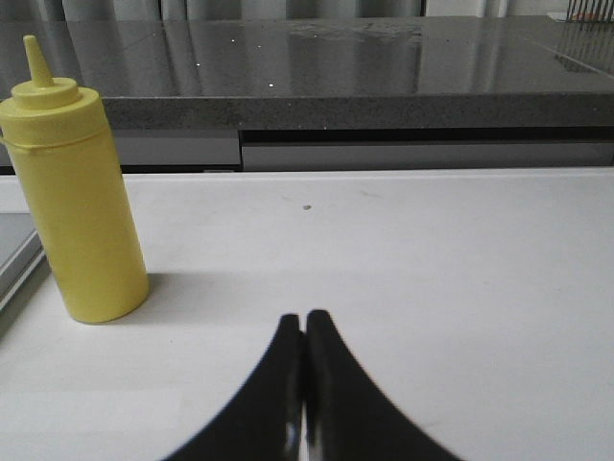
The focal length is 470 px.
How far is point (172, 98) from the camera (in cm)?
53.5
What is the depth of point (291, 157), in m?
0.587
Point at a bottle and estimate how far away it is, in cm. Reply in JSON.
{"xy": [56, 130], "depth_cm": 27.9}
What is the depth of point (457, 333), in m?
0.339
